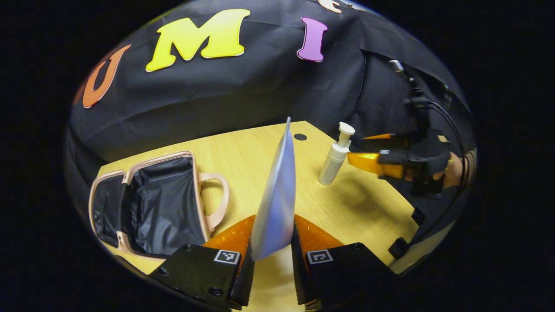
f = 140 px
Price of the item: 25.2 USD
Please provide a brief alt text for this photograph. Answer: A robotic workspace is viewed through a wide-angle wrist camera, with several items on a table before a black curtain.
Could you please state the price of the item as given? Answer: 25.2 USD
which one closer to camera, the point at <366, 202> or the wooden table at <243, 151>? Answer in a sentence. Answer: The nearer one is the point at <366, 202>.
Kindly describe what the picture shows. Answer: A gripper with orange and black fingers holds a thin, pale bluish object above a light wooden table bearing an open pink case with a dark lining and a white pump bottle, while another gripper is visible on the right and colourful letters hang on a black backdrop.
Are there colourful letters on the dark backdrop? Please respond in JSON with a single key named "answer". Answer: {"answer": "yes"}
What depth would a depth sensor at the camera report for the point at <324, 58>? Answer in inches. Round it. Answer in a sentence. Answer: That's 17 in.
